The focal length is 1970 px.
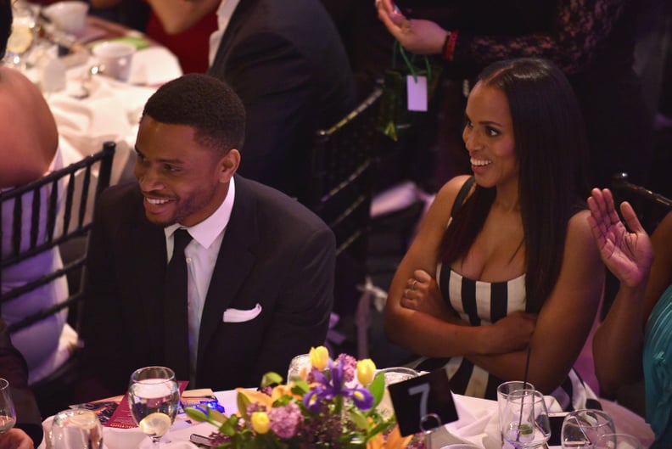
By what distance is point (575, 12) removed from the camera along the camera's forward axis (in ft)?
19.2

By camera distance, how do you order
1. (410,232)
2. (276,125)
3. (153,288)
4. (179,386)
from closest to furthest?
(179,386)
(153,288)
(276,125)
(410,232)

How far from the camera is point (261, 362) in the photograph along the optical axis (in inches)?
207

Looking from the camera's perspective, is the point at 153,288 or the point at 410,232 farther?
the point at 410,232

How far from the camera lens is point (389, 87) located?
6496 mm

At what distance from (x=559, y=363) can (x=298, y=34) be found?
6.94 ft

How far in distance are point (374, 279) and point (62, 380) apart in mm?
3577

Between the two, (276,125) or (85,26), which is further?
(85,26)

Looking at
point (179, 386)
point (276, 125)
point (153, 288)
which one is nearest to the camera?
point (179, 386)

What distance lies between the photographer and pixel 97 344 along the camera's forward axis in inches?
216

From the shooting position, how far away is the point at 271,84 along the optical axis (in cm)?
679

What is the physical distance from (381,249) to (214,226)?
5102 millimetres

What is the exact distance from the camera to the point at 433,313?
18.0 ft

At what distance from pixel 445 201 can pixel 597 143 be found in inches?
50.4

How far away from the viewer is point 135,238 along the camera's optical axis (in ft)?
17.3

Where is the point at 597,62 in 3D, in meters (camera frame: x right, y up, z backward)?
(0.85, 0.52, -6.37)

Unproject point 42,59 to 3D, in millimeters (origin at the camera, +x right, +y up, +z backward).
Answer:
(-1162, 652, -7793)

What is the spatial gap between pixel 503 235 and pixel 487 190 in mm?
165

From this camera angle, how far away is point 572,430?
3984 millimetres

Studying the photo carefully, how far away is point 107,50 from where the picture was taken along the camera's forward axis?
8602 millimetres

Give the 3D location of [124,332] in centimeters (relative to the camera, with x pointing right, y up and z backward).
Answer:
(-59, -30, -550)

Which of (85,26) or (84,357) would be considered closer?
(84,357)

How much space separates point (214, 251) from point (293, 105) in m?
1.72
